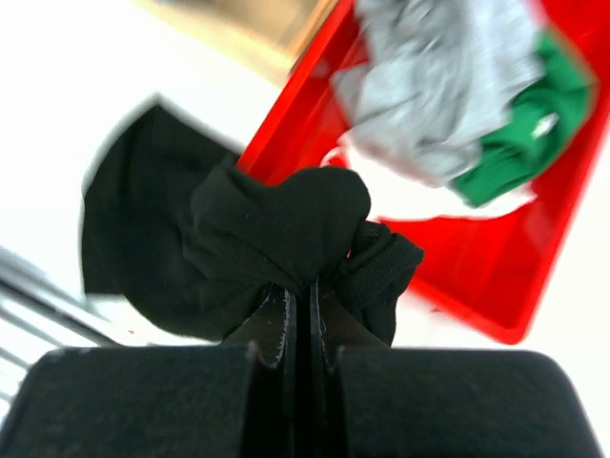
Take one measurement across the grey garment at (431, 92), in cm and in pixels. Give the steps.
Real span ~ 18.4 cm
Edge pixels: (335, 92), (519, 92)
Span in pixels = 519 - 335 = 184 px
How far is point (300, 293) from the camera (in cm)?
11.8
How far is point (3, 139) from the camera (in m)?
0.386
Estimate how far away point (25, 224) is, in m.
0.373
